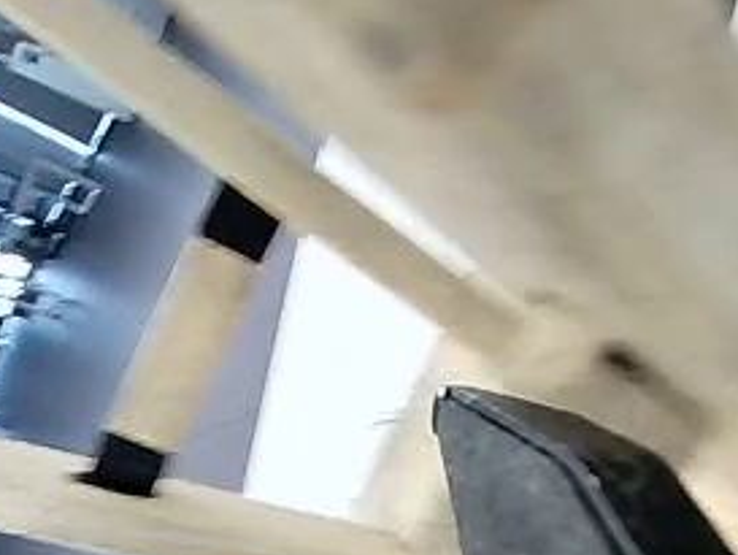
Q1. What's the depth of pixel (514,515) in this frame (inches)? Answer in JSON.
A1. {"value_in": 3.1}

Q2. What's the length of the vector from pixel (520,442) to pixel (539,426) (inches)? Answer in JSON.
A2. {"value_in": 0.1}

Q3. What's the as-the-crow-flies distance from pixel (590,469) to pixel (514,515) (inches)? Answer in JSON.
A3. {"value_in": 0.5}

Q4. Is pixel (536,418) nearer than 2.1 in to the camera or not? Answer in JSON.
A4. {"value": false}

